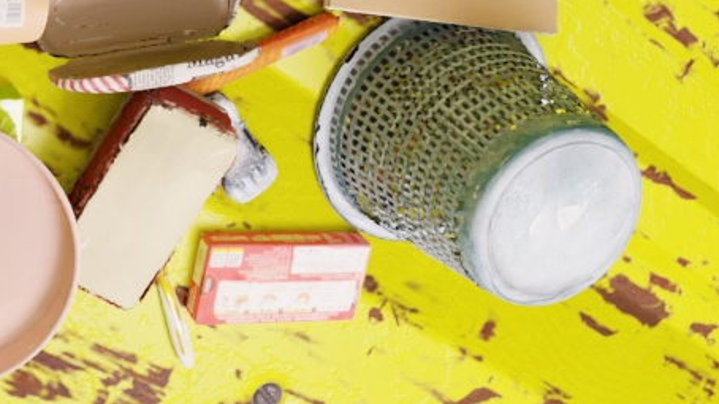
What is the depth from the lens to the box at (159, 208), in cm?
110.3
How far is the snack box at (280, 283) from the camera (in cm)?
122.7
